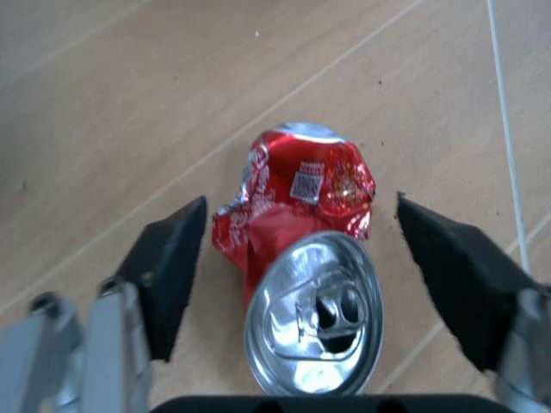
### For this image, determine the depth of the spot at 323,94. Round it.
20 centimeters.

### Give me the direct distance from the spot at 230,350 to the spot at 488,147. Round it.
18 centimeters.

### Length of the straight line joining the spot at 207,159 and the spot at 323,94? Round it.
9 centimeters.

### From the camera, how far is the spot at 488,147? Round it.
17 centimeters.

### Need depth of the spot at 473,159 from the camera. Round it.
17 centimeters.

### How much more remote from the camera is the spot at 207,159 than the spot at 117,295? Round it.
13 centimeters.

